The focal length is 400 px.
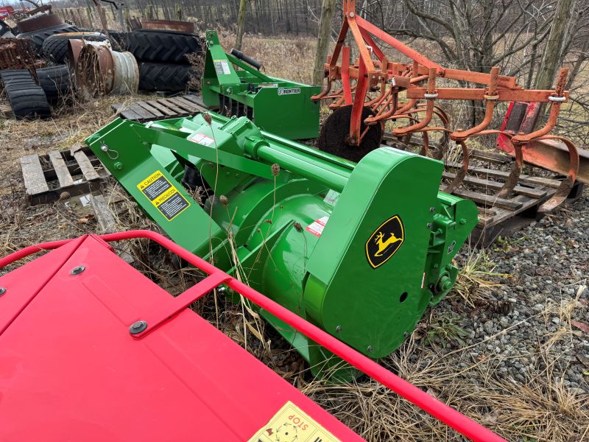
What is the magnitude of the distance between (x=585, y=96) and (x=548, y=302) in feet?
17.2

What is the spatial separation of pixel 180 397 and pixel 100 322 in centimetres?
44

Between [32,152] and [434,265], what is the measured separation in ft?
18.7

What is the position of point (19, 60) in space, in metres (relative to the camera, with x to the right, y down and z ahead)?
(-4.98, -2.90, 7.26)

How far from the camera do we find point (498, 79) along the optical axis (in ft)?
10.9

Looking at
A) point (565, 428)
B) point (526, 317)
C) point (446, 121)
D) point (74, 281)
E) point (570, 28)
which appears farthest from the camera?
point (570, 28)

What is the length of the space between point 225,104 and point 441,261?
4423 mm

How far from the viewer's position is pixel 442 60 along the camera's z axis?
25.1 ft

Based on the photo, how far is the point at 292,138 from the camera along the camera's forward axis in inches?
205

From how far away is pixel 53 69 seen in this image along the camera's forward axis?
712 cm

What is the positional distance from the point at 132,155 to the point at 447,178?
3.34 meters

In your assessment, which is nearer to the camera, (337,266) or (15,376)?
(15,376)

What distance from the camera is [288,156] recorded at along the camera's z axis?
233cm

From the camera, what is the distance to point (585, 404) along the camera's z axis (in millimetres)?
2062

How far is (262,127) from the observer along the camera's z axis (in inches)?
193

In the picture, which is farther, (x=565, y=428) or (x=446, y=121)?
(x=446, y=121)

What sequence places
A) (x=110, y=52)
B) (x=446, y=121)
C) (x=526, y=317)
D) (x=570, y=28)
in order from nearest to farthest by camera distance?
(x=526, y=317) < (x=446, y=121) < (x=570, y=28) < (x=110, y=52)

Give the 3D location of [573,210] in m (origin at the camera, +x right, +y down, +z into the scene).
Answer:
(2.77, -0.11, 3.97)

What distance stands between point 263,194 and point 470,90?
2005mm

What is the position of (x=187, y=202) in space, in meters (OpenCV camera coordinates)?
(-0.59, -0.10, 2.22)

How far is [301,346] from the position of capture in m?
2.01

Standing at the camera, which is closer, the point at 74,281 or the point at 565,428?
the point at 74,281

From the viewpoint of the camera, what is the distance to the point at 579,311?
2.69 metres
